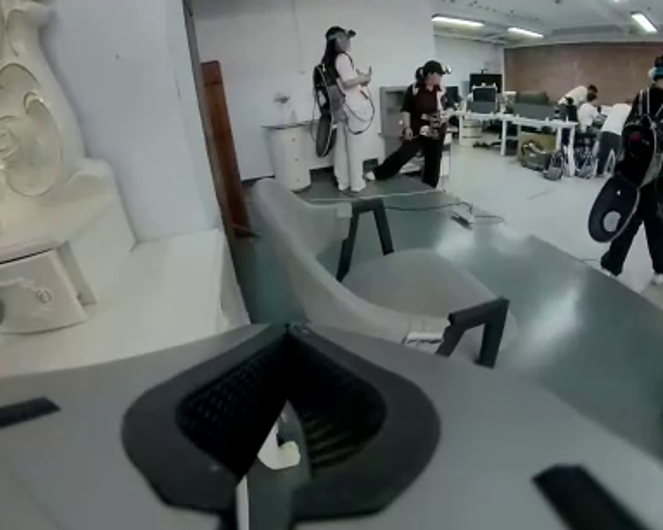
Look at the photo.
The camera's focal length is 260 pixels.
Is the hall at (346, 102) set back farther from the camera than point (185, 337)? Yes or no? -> yes
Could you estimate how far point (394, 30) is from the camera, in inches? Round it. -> 96 in
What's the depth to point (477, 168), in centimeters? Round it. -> 359 cm
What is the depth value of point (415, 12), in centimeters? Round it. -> 240 cm
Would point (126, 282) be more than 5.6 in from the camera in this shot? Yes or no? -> yes
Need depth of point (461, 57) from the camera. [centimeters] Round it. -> 375 cm
